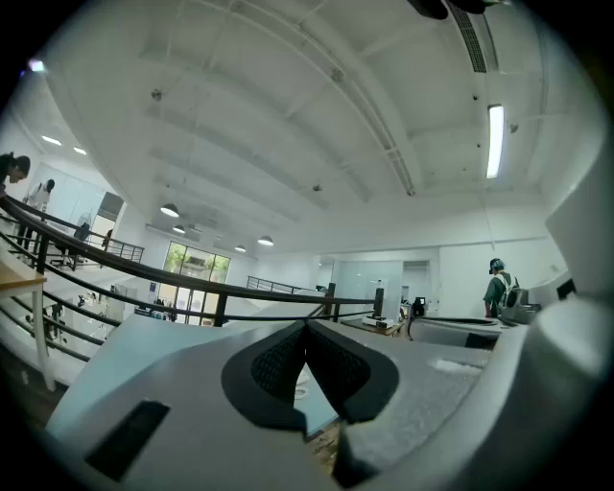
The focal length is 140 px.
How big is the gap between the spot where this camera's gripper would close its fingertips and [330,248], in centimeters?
426.5

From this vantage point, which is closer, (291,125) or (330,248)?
(291,125)

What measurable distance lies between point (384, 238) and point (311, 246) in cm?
238.8

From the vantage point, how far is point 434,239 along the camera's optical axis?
243.7 cm

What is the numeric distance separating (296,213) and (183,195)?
14.831ft

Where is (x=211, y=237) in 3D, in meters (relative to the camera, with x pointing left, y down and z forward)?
(4.461, -0.375, 6.077)

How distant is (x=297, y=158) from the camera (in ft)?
10.104

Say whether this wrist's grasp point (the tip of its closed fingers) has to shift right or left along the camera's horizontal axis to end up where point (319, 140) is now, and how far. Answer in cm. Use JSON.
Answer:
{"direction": "right", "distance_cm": 25.4}

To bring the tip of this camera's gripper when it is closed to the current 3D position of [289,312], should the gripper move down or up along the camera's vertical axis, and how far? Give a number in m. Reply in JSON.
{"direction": "down", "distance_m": 1.465}

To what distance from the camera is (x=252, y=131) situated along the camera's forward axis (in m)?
2.458

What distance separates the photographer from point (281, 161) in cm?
324.5

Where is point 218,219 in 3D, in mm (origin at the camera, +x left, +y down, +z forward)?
(4015, -1192, 5930)

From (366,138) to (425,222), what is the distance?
214.0cm

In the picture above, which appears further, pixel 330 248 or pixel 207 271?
pixel 207 271

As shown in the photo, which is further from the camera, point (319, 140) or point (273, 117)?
point (319, 140)

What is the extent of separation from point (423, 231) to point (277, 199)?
4.284 m

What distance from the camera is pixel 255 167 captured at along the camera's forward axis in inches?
132.81

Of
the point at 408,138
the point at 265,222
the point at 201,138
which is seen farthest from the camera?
the point at 265,222

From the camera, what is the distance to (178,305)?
5.588 meters

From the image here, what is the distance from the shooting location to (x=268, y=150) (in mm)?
2933

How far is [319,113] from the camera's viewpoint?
1.960 metres

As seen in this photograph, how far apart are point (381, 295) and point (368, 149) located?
3.073 m

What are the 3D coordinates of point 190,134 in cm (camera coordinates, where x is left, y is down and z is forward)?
(273.9, -261.2, 234.9)

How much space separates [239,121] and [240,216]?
4102mm

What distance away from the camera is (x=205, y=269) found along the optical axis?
6.208 m

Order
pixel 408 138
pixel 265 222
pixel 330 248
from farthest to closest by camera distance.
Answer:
pixel 265 222 → pixel 330 248 → pixel 408 138

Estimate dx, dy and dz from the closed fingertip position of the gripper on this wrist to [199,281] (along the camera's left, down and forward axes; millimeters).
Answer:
(734, 191, 722)
